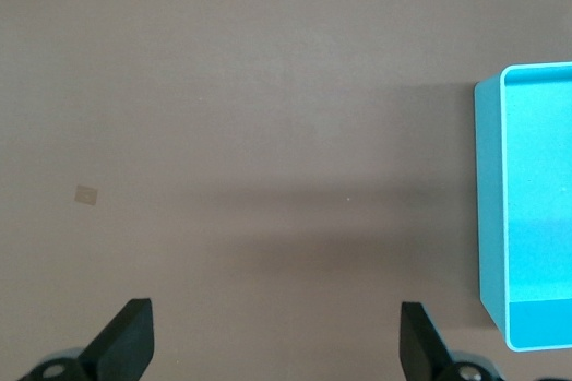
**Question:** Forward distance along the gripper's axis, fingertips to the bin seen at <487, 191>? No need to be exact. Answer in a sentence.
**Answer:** The bin seen at <487, 191> is 347 millimetres ahead.

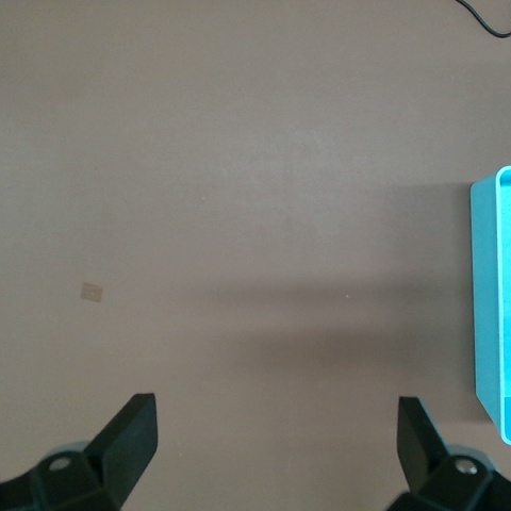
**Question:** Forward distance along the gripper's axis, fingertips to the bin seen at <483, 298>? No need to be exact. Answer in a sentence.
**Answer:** The bin seen at <483, 298> is 345 millimetres ahead.

